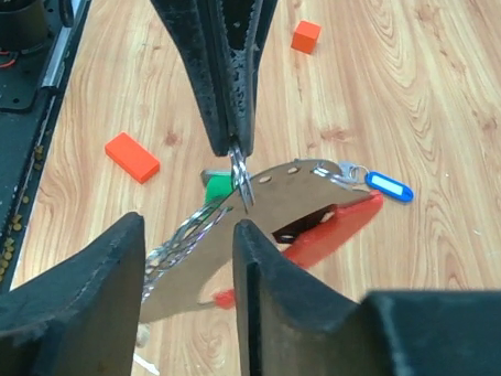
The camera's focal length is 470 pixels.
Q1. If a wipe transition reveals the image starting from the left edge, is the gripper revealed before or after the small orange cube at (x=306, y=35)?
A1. Before.

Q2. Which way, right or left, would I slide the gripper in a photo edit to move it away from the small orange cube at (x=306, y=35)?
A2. Left.

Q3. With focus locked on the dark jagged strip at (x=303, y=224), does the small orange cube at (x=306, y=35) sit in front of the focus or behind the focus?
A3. Behind the focus.

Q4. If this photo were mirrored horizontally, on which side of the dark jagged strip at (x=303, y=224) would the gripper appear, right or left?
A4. Right.

